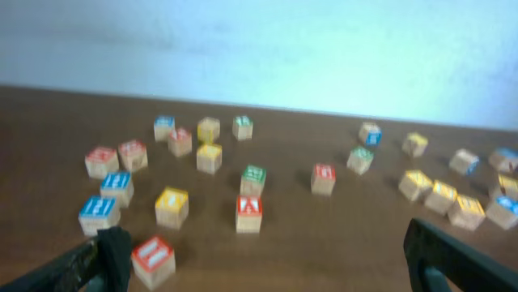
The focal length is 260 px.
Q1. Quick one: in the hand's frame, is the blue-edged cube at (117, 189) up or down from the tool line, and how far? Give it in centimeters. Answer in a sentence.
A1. For the arm to point straight at the blue-edged cube at (117, 189), its up/down shift in the gripper's frame is 11.6 cm down.

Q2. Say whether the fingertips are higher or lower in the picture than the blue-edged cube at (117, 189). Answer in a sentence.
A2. In the picture, the fingertips appear lower than the blue-edged cube at (117, 189).

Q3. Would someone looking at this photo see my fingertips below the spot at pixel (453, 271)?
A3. No.

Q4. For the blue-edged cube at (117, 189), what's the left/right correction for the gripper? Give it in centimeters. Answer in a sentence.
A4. The left-right offset of the blue-edged cube at (117, 189) with respect to the end effector is 17.3 cm to the left.

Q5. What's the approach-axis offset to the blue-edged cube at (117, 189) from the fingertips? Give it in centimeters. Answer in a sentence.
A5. The forward distance from the fingertips along the approach axis to the blue-edged cube at (117, 189) is 19.3 cm.

